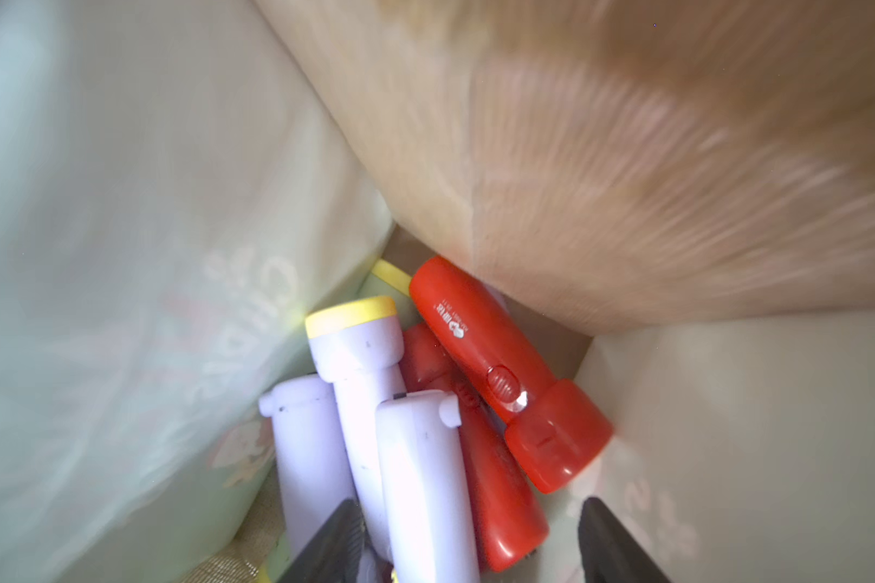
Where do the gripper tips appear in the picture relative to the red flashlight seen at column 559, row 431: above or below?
below

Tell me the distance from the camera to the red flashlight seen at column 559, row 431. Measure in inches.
6.3

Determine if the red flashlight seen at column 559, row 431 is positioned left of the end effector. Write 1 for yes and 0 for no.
0

